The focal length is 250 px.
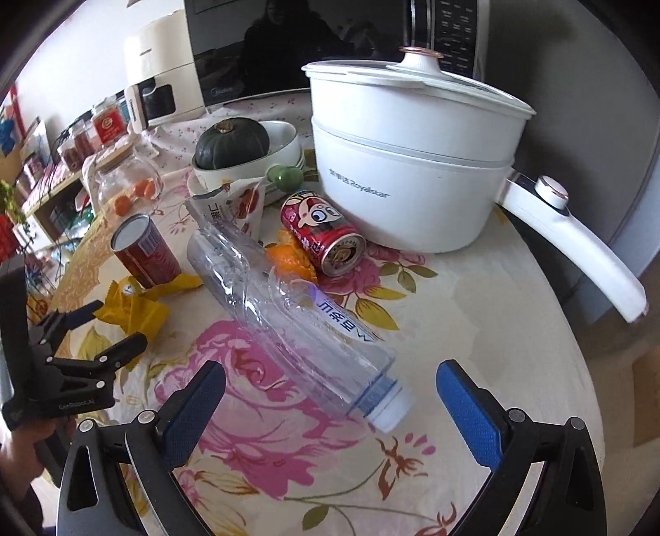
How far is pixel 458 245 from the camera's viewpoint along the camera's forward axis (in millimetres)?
243

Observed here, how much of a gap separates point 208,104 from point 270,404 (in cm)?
44.9

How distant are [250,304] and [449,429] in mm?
173

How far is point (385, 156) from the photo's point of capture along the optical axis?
6.82 inches

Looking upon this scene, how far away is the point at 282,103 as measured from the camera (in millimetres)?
347

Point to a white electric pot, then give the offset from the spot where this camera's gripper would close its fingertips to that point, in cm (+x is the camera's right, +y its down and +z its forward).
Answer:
(412,165), offset (6.0, -13.1, 4.0)

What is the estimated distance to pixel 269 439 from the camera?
16.0 centimetres

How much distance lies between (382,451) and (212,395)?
12.6cm

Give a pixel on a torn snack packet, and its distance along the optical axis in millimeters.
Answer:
[231, 206], 249 millimeters

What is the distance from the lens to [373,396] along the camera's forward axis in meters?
0.137

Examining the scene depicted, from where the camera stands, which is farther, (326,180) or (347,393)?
(326,180)

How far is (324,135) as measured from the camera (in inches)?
7.96

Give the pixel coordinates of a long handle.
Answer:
[577,247]

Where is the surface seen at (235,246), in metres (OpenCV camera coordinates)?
(-0.078, -0.036, 0.195)

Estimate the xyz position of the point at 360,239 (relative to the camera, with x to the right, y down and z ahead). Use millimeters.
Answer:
(26, -46, 226)

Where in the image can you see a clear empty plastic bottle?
[296,317]

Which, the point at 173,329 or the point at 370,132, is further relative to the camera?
the point at 173,329

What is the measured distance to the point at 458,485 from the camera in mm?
129

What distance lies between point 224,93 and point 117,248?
0.309 metres

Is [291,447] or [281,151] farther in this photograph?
[281,151]

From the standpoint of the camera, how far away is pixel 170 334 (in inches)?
8.46
